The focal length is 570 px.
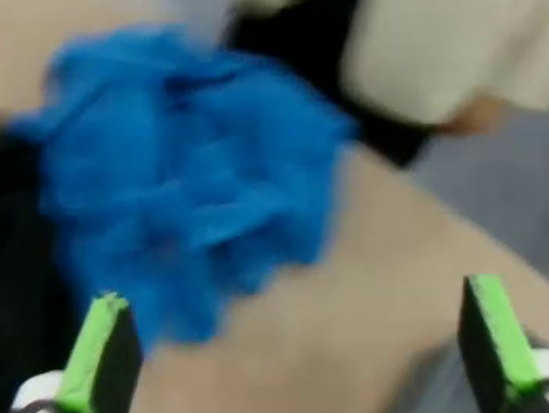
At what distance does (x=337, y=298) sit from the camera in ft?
1.66

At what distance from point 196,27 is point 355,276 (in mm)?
1269

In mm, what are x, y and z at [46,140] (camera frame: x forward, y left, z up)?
(489, 208, 58)

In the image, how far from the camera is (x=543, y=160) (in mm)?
1637

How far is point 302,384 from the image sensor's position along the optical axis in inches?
18.81

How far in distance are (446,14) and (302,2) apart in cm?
19.2

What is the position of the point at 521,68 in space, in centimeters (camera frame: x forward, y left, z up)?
(61.7, -29.1, 16.2)

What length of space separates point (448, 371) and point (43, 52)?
0.49 meters

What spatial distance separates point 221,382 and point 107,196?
0.608ft

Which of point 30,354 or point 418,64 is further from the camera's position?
point 418,64

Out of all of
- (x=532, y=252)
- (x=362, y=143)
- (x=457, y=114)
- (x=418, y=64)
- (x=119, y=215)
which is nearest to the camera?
(x=119, y=215)

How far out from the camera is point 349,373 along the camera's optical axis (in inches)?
19.09

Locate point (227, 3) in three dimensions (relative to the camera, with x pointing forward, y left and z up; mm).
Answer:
(1644, 147, 608)

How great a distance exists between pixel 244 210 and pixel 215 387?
15.9cm

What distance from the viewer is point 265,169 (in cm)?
49.0

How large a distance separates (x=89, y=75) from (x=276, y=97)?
169mm

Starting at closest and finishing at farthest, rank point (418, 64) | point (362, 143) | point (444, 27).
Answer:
point (444, 27), point (418, 64), point (362, 143)

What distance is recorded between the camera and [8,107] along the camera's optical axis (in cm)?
52.8

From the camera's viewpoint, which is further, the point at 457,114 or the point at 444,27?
the point at 457,114

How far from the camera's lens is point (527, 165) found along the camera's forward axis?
1625mm

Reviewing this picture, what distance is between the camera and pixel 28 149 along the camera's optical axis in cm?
47.4

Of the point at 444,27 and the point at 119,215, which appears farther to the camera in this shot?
the point at 444,27

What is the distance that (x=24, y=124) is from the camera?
496 mm
